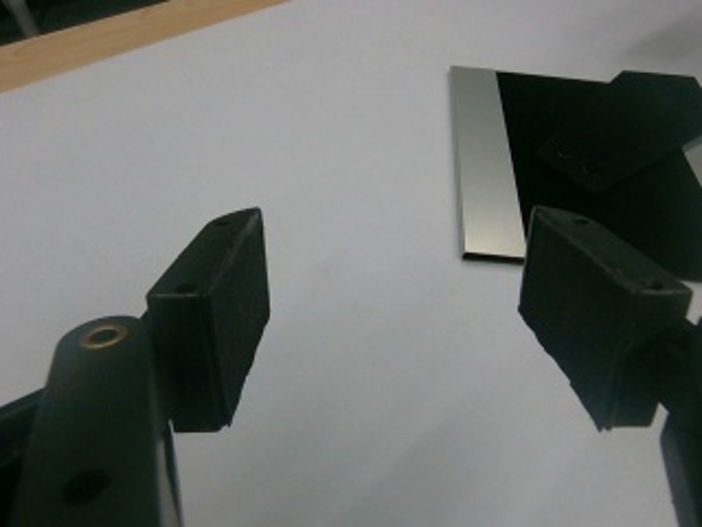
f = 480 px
<question>Figure out whether the plate at <488, 170> or the point at <637, 385> is nearer the camera. Use a full sentence.</question>
<answer>Weighing the point at <637, 385> against the plate at <488, 170> for camera distance, the nearer is the point at <637, 385>.</answer>
<question>Estimate the real-world distance between the plate at <488, 170> and the point at <551, 170>. Use a full sentence.</question>
<answer>The straight-line distance between the plate at <488, 170> and the point at <551, 170> is 3.4 centimeters.</answer>
<question>Give the depth of the point at <84, 60> relative to the camera. Use a full sentence.</question>
<answer>The range from the camera to the point at <84, 60> is 31.7 centimeters.</answer>
<question>Looking at this photo, what's the depth of the point at <503, 444>? Use a full sentence.</question>
<answer>Relative to the camera, the point at <503, 444> sits at a depth of 16.7 centimeters.</answer>
<question>Estimate the camera's range to the point at <501, 192>. Use a full sentence.</question>
<answer>In this image, the depth of the point at <501, 192> is roughly 24.1 centimeters.</answer>
<question>The point at <137, 211> — depth? Use a full sentence.</question>
<answer>The point at <137, 211> is at a depth of 22.9 centimeters.</answer>
<question>How far is the point at <551, 170> from where the picture was taken? Use a full sentence.</question>
<answer>In this image, the depth of the point at <551, 170> is roughly 25.1 centimeters.</answer>
<question>Depth reading at the point at <349, 53>? Use a full sentence.</question>
<answer>The camera sees the point at <349, 53> at a depth of 32.6 centimeters.</answer>
